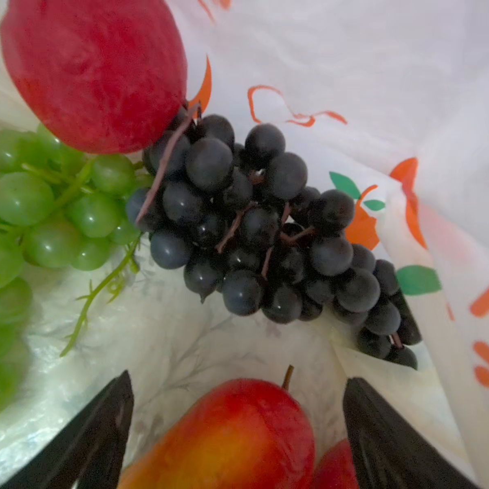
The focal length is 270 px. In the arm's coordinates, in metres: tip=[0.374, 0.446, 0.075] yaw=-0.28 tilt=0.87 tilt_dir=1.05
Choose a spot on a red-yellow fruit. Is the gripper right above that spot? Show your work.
Red-yellow fruit: at (224, 435)
Where the gripper would land: (230, 390)
Offset right in the image: about -0.004 m
Offset up in the image: about -0.013 m
Image right, in the arm's axes = (cos(yaw), sin(yaw)) = (cos(-0.28), sin(-0.28)) = (0.961, -0.276)
Image up, in the arm's axes = (-sin(yaw), cos(yaw)) = (0.276, 0.961)
Move = offset right * image right + offset up * image up = -0.004 * (0.961, -0.276) + (-0.013) * (0.276, 0.961) = (-0.007, -0.011) m
New position = tip + move = (0.374, 0.446) + (-0.007, -0.011) = (0.367, 0.435) m
Distance to move = sqrt((-0.007)^2 + (-0.011)^2) = 0.013 m
Lined up (within 0.02 m)? 0.013 < 0.02, so yes
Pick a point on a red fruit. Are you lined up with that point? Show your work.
Red fruit: at (92, 72)
Where the gripper would land: (230, 390)
Offset right in the image: about -0.058 m
Offset up in the image: about 0.084 m
Image right, in the arm's axes = (cos(yaw), sin(yaw)) = (cos(-0.28), sin(-0.28)) = (0.961, -0.276)
Image up, in the arm's axes = (-sin(yaw), cos(yaw)) = (0.276, 0.961)
Move = offset right * image right + offset up * image up = -0.058 * (0.961, -0.276) + 0.084 * (0.276, 0.961) = (-0.033, 0.097) m
New position = tip + move = (0.374, 0.446) + (-0.033, 0.097) = (0.341, 0.543) m
Distance to move = sqrt((-0.033)^2 + 0.097^2) = 0.102 m
Lined up (within 0.02 m)? 0.102 >= 0.02, so no
